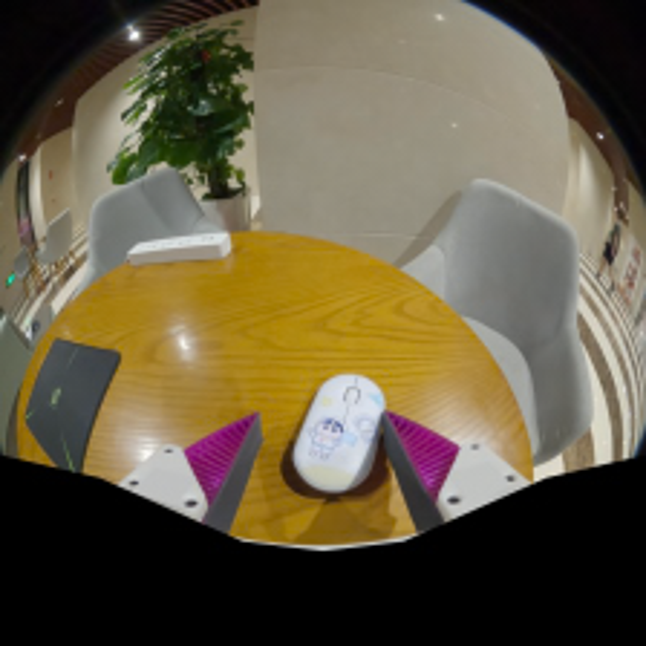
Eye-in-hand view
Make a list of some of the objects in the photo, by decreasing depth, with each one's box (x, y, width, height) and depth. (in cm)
1. gray chair: [75, 167, 147, 127], 81.4 cm
2. white power strip: [127, 234, 104, 31], 38.0 cm

